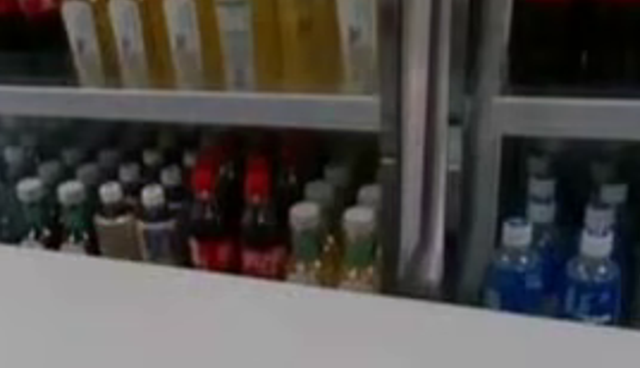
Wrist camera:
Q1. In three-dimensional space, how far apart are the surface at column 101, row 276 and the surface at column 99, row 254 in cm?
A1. 72.3 cm

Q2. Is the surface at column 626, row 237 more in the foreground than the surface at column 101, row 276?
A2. no

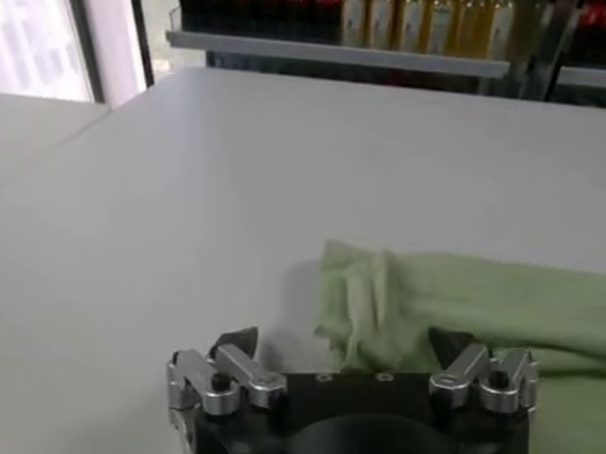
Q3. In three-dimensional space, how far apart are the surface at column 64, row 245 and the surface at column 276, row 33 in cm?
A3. 94.1 cm

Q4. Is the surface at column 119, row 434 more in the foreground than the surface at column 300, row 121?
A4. yes

